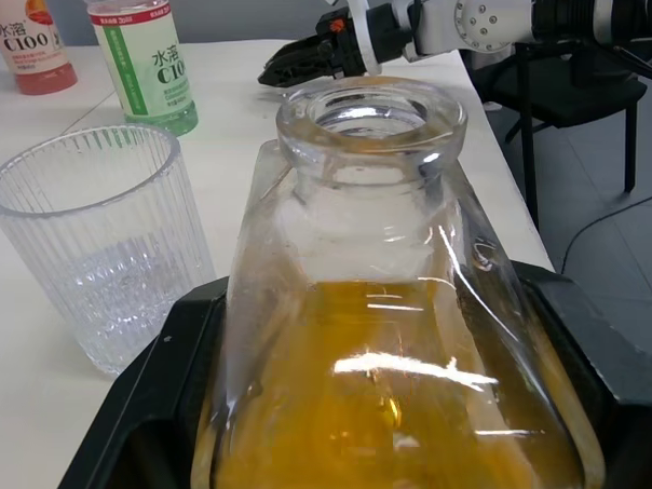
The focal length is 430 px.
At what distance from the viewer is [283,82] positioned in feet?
1.369

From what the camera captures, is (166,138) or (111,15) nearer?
(166,138)

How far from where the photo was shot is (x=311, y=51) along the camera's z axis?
38.4 centimetres

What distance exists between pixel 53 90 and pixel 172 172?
0.432 metres

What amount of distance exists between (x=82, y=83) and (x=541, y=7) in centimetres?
48.2

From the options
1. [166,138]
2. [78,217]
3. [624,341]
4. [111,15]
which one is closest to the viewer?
[624,341]

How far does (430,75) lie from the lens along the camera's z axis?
0.450 metres

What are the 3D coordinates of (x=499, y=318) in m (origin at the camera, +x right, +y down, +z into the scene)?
(0.027, 0.012, 0.067)

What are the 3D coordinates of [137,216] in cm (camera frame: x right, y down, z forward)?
(-6.5, -1.0, 14.5)

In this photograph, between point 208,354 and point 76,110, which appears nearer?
point 208,354

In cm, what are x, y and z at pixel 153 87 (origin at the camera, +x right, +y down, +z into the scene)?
(-14.1, -12.8, 34.4)

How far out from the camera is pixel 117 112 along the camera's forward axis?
421mm

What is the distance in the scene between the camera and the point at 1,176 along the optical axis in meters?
0.153

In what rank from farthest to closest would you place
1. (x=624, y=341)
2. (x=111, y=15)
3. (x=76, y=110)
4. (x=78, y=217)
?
(x=76, y=110), (x=111, y=15), (x=78, y=217), (x=624, y=341)

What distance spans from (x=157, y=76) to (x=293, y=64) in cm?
12.5

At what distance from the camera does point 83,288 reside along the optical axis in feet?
0.497

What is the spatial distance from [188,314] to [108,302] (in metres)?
0.106

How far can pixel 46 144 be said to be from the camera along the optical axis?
0.171 m

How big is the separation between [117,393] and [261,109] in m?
0.377

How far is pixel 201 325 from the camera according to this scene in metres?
0.068

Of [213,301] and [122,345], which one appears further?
[122,345]

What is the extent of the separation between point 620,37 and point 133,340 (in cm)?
37.0

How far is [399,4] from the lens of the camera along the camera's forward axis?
0.365 m
